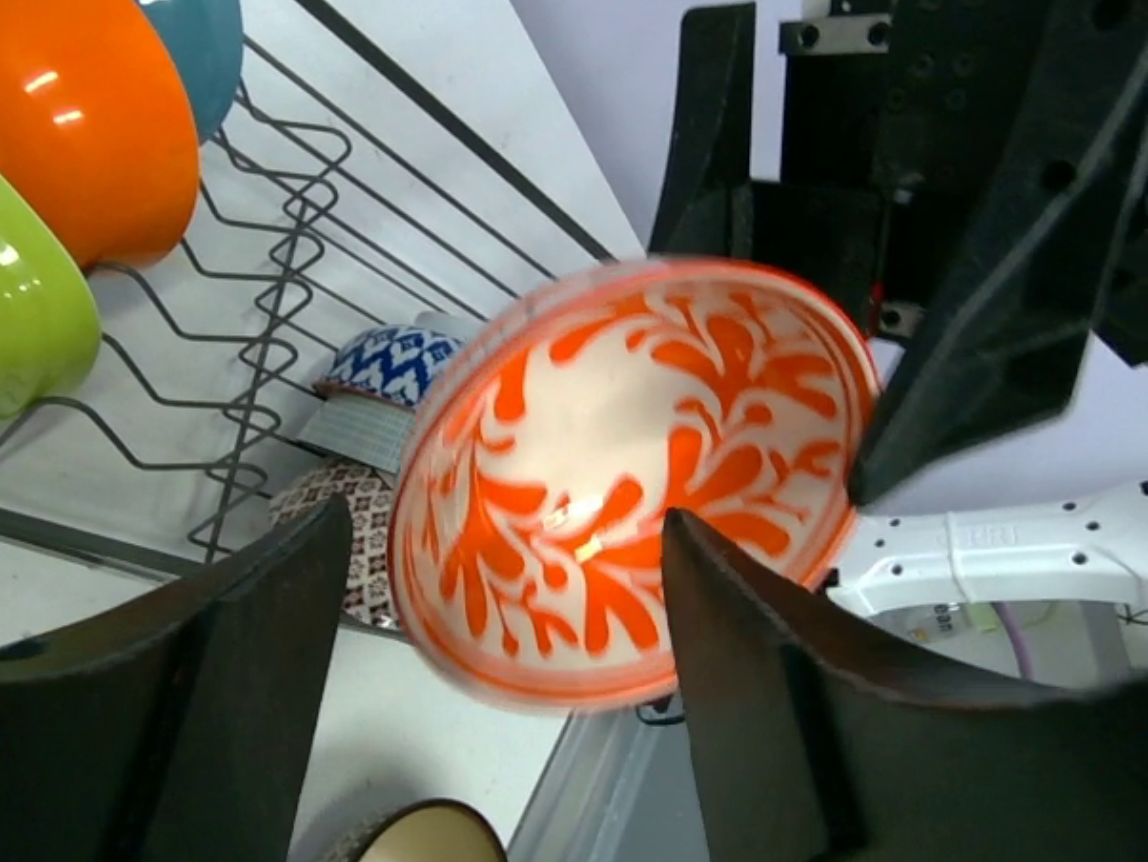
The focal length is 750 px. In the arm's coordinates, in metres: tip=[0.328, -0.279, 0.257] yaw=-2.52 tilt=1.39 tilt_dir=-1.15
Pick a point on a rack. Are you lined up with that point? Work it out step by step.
Rack: at (328, 231)
Where the gripper would land if it went straight down: (466, 530)
Error right in the picture ≈ 0.077 m (as if seen from straight overhead; perspective puts the point's pixel left of the landing spot)
Error up in the picture ≈ 0.244 m
Picture right, in the arm's axes = (cos(yaw), sin(yaw)) = (cos(-2.52), sin(-2.52)) = (-0.813, -0.582)
Picture up, in the arm's axes = (-sin(yaw), cos(yaw)) = (0.582, -0.813)
Move = error right × picture right + error up × picture up = 0.077 × (-0.813, -0.582) + 0.244 × (0.582, -0.813) = (0.079, -0.243) m
Target = tip + move = (0.328, -0.279) + (0.079, -0.243) = (0.407, -0.522) m
Length of the move = √(0.079² + (-0.243)²) = 0.256 m
Lined up (within 0.02 m)? 0.256 ≥ 0.02, so no
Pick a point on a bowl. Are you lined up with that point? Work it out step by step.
Bowl: at (637, 389)
Where the gripper would land if it went straight down: (466, 530)
Error right in the picture ≈ 0.021 m
Error up in the picture ≈ 0.031 m
Picture right, in the arm's axes = (cos(yaw), sin(yaw)) = (cos(-2.52), sin(-2.52)) = (-0.813, -0.582)
Picture up, in the arm's axes = (-sin(yaw), cos(yaw)) = (0.582, -0.813)
Move = error right × picture right + error up × picture up = 0.021 × (-0.813, -0.582) + 0.031 × (0.582, -0.813) = (0.001, -0.037) m
Target = tip + move = (0.328, -0.279) + (0.001, -0.037) = (0.329, -0.316) m
Length of the move = √(0.001² + (-0.037)²) = 0.037 m
Lined up (within 0.02 m)? 0.037 ≥ 0.02, so no
